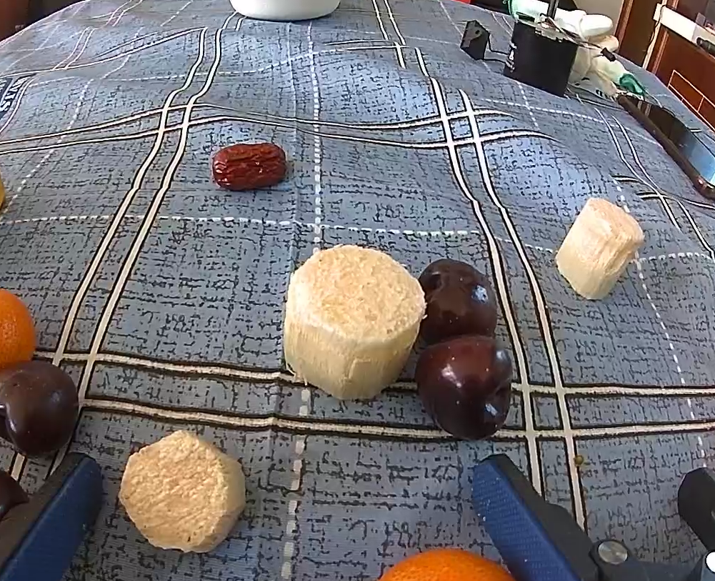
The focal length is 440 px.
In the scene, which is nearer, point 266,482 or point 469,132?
point 266,482

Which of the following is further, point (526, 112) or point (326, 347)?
point (526, 112)

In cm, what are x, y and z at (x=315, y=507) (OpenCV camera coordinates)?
(-1.0, 5.5, 10.3)

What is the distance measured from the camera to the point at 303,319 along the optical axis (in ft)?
0.358

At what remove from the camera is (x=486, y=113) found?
0.218 metres

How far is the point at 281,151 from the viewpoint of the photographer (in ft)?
0.588

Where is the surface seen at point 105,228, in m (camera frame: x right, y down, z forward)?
(-0.103, -0.028, 0.160)

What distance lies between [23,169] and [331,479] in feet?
0.750

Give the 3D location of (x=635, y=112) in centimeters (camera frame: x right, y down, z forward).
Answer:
(26.8, -17.0, 33.1)

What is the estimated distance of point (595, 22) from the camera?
0.295 m

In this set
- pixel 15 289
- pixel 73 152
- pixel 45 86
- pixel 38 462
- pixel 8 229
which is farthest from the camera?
pixel 45 86

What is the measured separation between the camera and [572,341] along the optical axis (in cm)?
15.1

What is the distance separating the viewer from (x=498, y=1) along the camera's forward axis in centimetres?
113.6

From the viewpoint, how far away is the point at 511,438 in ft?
0.404

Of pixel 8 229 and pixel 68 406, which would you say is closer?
pixel 68 406

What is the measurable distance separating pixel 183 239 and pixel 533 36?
31.0 centimetres

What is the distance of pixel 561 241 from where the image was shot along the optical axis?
191 millimetres

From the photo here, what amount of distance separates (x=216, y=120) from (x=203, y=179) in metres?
0.046

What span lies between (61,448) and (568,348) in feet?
0.565

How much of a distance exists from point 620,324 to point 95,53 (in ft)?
1.432

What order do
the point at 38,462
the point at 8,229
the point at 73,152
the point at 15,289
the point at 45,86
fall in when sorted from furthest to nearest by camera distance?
the point at 45,86, the point at 73,152, the point at 8,229, the point at 15,289, the point at 38,462

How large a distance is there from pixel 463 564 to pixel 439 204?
147 mm

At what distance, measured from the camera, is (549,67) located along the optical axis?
0.991 ft
